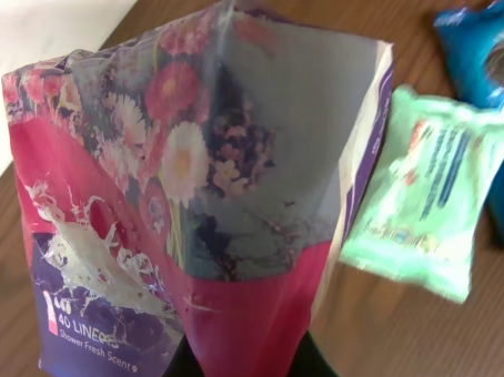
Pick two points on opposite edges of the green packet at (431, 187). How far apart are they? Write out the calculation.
Real span ~ 12.7 cm
Endpoints: (401, 281), (460, 103)
Span in pixels = sqrt((460 - 401)**2 + (281 - 103)**2) = 188 px
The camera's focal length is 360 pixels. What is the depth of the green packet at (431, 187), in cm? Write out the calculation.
Depth = focal length * real span / span in pixels = 360 * 12.7 / 188 = 24.3 cm
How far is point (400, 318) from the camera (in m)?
0.246
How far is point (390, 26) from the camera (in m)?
0.291
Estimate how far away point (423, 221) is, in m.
0.236
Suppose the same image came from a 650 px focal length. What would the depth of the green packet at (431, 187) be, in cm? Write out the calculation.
Depth = focal length * real span / span in pixels = 650 * 12.7 / 188 = 43.9 cm
